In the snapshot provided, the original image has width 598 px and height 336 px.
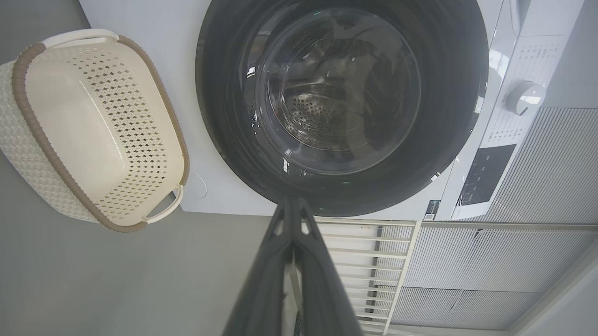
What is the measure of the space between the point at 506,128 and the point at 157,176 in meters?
0.670

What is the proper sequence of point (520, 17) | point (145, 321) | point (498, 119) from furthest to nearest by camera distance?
point (145, 321)
point (498, 119)
point (520, 17)

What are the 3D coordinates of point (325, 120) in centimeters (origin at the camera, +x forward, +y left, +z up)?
(43.7, -5.1, 8.2)

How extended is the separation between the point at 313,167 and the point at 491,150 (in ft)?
1.107

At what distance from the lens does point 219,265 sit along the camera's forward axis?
848 mm

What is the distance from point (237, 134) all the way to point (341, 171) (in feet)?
0.702

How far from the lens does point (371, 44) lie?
0.357 metres

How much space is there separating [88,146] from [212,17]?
32.7 cm

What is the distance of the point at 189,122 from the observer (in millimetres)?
454

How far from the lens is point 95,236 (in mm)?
404

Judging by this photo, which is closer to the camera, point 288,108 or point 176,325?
point 288,108

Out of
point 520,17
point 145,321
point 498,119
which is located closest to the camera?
point 520,17

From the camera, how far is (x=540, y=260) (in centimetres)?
72.9

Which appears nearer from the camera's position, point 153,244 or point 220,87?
point 220,87

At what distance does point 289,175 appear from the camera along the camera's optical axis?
46.3 centimetres

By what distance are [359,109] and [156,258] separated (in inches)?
23.01

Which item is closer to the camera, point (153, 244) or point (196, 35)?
point (196, 35)

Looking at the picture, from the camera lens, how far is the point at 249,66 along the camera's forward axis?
1.215 feet

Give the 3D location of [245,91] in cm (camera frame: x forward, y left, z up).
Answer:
(38.7, 9.2, 12.3)

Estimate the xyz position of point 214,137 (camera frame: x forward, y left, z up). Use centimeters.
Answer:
(41.9, 15.5, 4.6)

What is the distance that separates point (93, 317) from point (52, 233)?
0.181 m

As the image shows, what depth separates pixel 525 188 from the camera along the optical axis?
26.07 inches

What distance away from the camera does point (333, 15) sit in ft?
1.099
